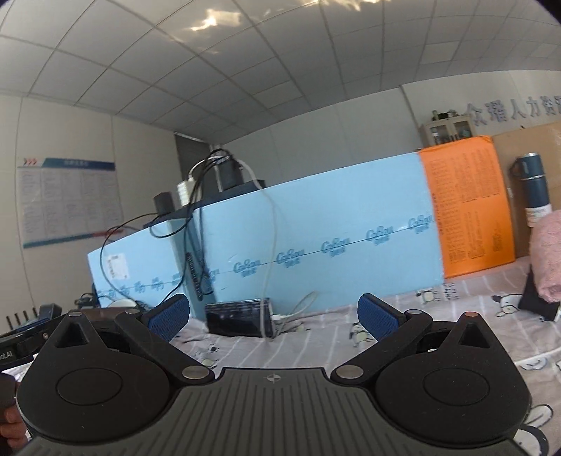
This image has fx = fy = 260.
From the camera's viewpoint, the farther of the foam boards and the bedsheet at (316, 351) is the foam boards.
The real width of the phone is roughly 6.7 centimeters.
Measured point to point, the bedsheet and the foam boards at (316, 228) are 22.1 centimeters apart.
